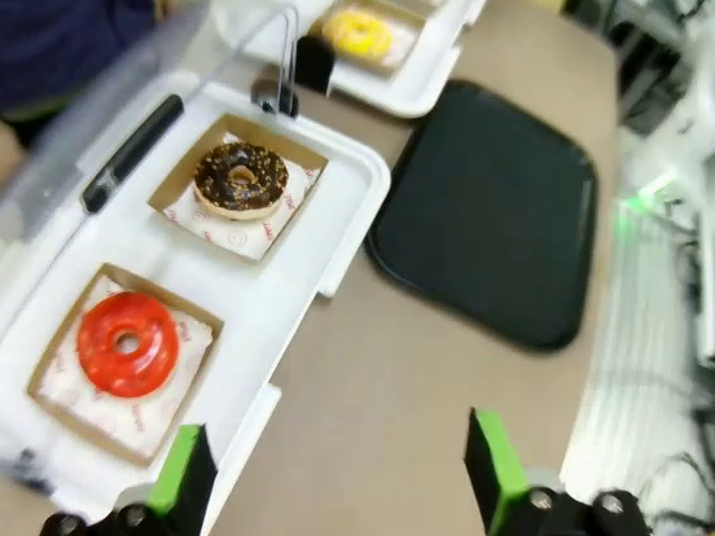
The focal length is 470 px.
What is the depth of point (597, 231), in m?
0.534
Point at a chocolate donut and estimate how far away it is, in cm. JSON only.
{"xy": [241, 179], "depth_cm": 45.2}
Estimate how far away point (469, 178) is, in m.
0.530
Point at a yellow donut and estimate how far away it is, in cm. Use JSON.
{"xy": [356, 33], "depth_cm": 56.9}
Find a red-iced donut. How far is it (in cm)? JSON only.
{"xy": [128, 341], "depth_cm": 37.9}
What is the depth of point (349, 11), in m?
0.597
